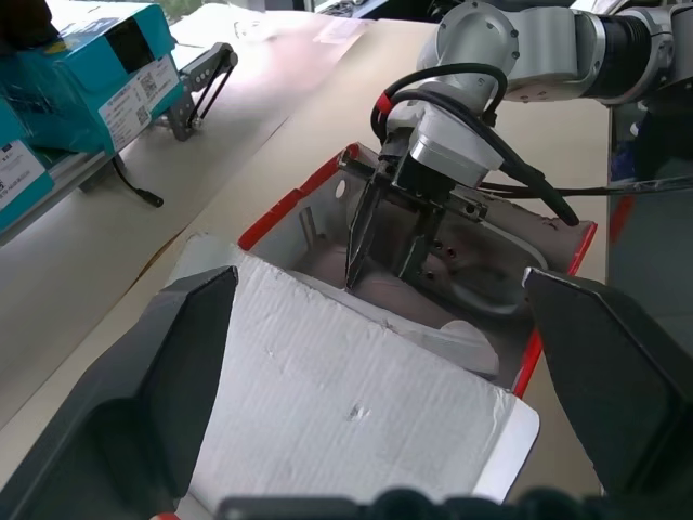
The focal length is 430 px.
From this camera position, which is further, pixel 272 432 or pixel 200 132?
pixel 200 132

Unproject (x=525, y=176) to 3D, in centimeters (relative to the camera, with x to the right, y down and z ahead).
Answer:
(10.2, -4.9, 24.0)

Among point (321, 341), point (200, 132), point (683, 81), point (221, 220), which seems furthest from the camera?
point (200, 132)

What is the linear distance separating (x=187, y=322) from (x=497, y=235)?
261 millimetres

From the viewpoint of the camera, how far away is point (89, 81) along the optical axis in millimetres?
344

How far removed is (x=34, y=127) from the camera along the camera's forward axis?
1.251 feet

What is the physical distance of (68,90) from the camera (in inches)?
13.31

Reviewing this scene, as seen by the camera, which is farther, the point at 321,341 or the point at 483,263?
the point at 483,263

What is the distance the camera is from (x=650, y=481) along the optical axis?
6.5 cm

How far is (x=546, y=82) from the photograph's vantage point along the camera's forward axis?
0.275m

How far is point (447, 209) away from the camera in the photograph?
11.34 inches

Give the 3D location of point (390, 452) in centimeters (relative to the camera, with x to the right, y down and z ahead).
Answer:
(2.2, 9.4, 21.0)

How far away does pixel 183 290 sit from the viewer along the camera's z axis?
0.081 meters

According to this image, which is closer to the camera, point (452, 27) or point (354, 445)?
point (354, 445)

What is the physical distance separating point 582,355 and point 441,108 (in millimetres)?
183

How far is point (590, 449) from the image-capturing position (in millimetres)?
77

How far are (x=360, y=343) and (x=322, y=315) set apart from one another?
0.094 ft

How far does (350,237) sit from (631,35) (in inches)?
8.91

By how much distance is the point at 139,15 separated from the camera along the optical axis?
381 mm

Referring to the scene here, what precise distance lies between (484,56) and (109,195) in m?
0.388

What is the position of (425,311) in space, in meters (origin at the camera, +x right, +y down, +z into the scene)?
(0.058, 0.035, 0.308)

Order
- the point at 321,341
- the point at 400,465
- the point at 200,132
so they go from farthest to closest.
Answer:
the point at 200,132
the point at 321,341
the point at 400,465

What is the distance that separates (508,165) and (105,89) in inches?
13.07
